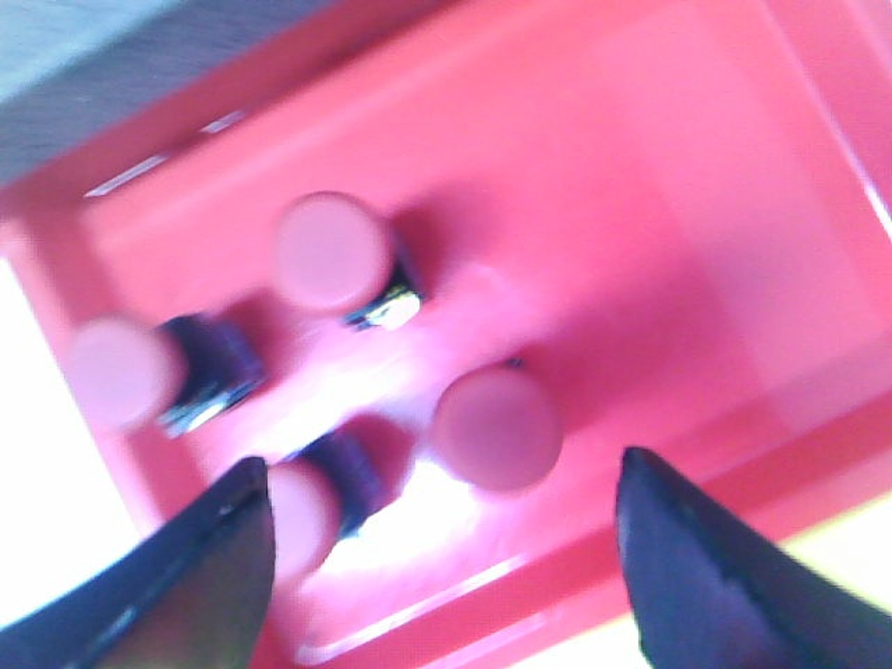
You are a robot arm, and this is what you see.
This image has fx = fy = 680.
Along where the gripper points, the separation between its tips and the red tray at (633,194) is 6.8 inches.
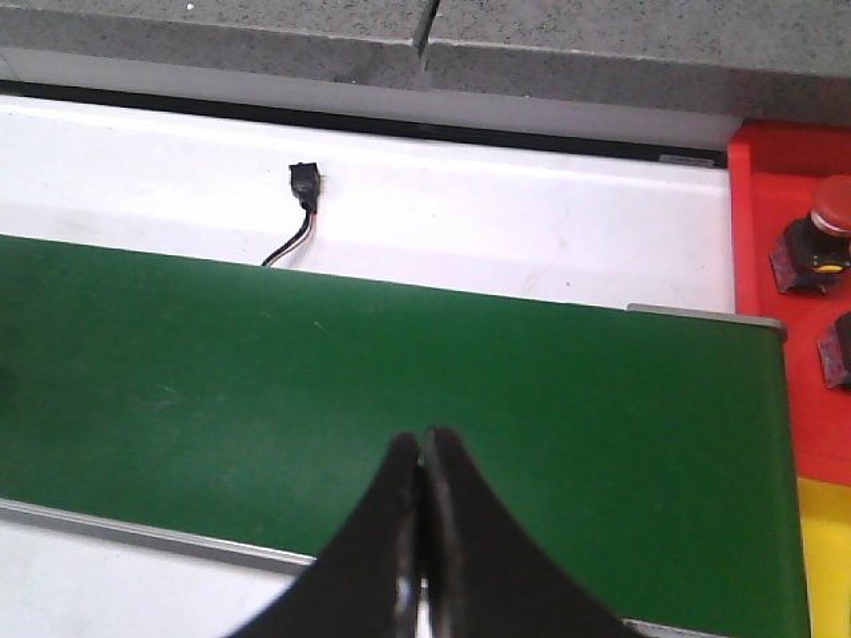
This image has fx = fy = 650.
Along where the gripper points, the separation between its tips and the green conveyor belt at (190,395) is 7.9 inches.
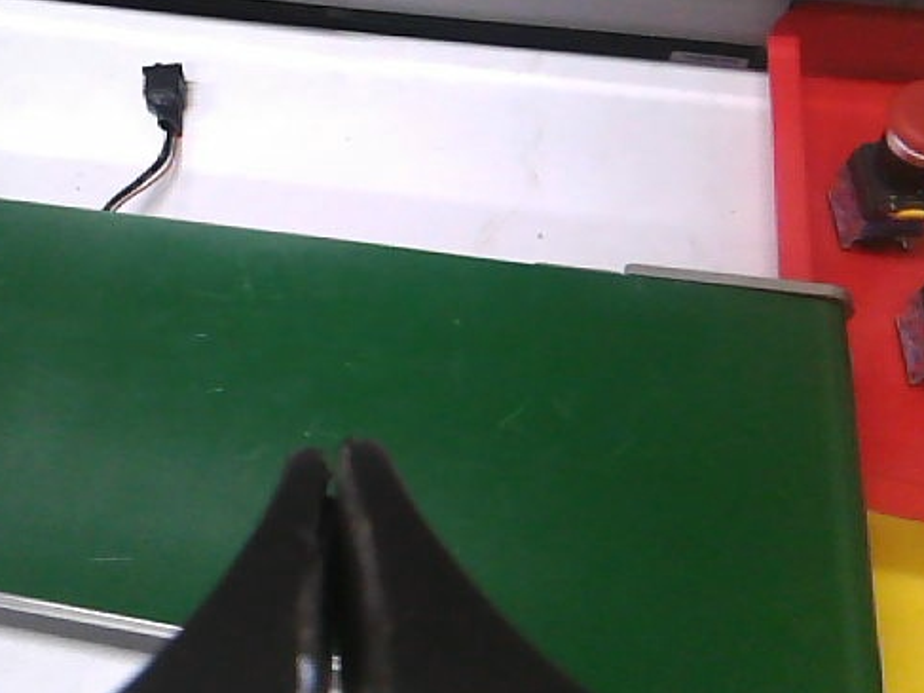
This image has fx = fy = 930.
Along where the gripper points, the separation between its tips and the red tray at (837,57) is 14.4 inches.
